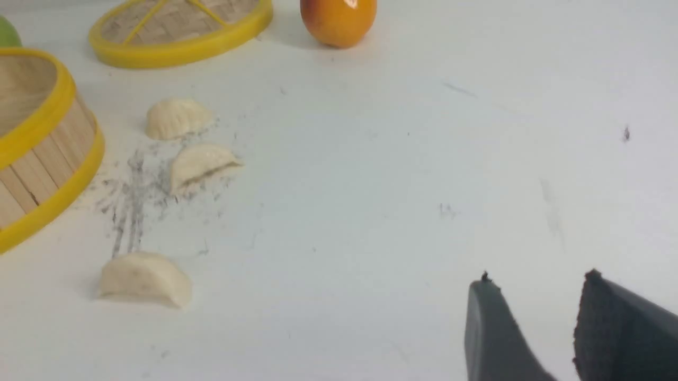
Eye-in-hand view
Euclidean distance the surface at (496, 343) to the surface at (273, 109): 36.6cm
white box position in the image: not in this picture
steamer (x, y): (53, 143)
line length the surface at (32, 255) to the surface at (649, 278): 38.2cm
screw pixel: not found
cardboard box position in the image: no cardboard box visible
